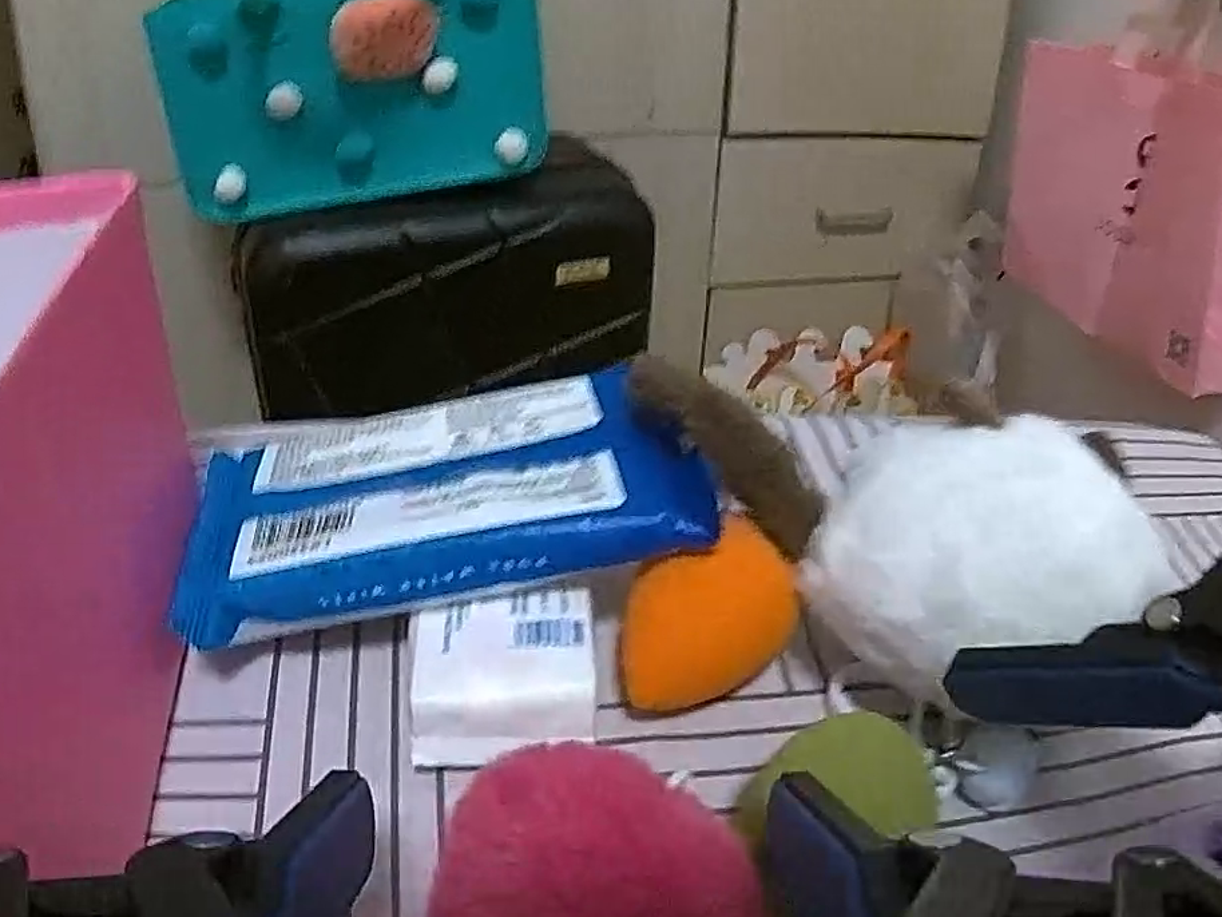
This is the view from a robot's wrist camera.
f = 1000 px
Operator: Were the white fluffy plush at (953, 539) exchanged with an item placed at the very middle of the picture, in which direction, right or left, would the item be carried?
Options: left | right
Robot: right
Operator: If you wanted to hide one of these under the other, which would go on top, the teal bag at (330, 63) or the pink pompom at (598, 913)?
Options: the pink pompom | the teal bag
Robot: the teal bag
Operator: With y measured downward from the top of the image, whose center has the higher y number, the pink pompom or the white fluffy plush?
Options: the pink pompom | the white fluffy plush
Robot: the pink pompom
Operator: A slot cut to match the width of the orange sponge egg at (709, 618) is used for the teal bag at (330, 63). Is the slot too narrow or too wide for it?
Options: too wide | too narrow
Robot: too narrow
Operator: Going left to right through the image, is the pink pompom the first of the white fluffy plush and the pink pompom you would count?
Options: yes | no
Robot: yes
